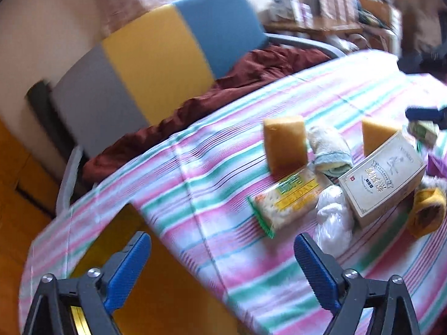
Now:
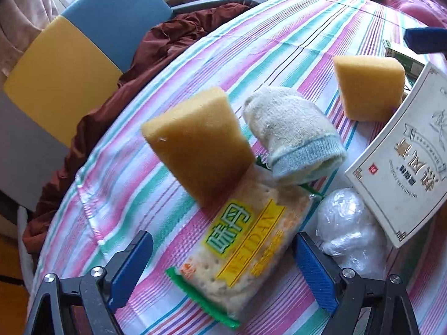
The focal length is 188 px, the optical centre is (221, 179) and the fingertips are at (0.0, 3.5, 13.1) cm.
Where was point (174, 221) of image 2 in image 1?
[252, 177]
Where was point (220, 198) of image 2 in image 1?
[282, 172]
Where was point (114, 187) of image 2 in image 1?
[209, 151]
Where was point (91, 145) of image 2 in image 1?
[192, 120]
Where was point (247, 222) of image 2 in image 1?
[299, 184]
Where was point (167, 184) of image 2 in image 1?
[254, 158]
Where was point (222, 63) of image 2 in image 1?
[301, 101]
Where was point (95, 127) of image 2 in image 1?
[198, 109]
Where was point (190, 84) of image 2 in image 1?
[278, 107]
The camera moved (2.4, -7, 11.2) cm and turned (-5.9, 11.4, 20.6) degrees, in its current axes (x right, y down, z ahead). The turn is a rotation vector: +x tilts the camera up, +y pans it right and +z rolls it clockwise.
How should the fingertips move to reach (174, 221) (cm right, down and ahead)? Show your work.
In image 1: (252, 177)
Lens distortion: small
Without the rotation = (252, 177) rotated by (5.9, -11.4, -20.6) degrees = (209, 154)
Disparity in y = 154 - 221 = -67 px
Pixels from centre = 154 - 179 = -25 px
Depth = (focal length * move down - pixels from centre * move ahead) / disparity = (188 * (-7) - (-25) * 11.2) / (-67) = (-1316 - (-280)) / (-67) = -1036 / (-67) = 15.5 cm
Right of the camera: about -4.0 cm
Down from the camera: about 3.6 cm
Offset = (right, down, depth) - fingertips = (-4.0, 3.6, 15.5) - (0.0, 3.5, 13.1) = (-4.0, 0.1, 2.4) cm
Between the fingers? no
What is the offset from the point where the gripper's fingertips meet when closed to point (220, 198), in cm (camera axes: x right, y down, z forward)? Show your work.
In image 1: (282, 172)
Lens distortion: small
Without the rotation = (282, 172) rotated by (5.9, -11.4, -20.6) degrees = (234, 139)
Disparity in y = 139 - 198 = -59 px
Pixels from centre = 139 - 179 = -40 px
Depth = (focal length * move down - pixels from centre * move ahead) / disparity = (188 * (-7) - (-40) * 11.2) / (-59) = (-1316 - (-448)) / (-59) = -868 / (-59) = 14.7 cm
Right of the camera = (x - centre x) * depth / focal length = (220 - 221) * 14.7 / 188 = -0.1 cm
Down from the camera = (y - centre y) * depth / focal length = (198 - 179) * 14.7 / 188 = 1.5 cm
Offset = (right, down, depth) - fingertips = (-0.1, 1.5, 14.7) - (0.0, 3.5, 13.1) = (-0.1, -2.0, 1.6) cm
Between the fingers? no
